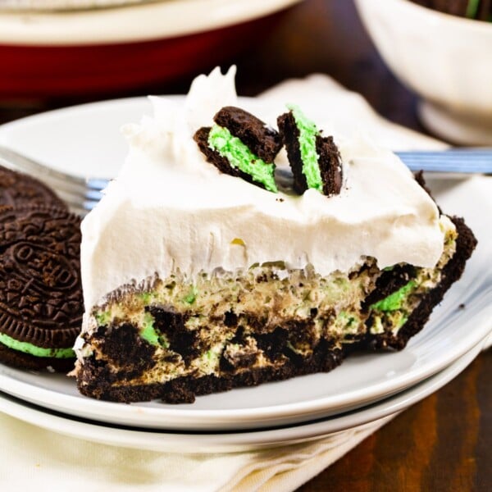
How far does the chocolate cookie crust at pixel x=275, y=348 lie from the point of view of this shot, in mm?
~428 mm

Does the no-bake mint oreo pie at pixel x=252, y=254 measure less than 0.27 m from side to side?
yes

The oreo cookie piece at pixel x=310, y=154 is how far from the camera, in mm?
~418 mm

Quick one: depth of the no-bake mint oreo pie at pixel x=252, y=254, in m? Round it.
~0.41 m

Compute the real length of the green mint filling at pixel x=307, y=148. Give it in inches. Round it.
~1 in

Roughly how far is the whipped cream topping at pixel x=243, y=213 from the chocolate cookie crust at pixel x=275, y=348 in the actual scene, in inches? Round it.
~2 in

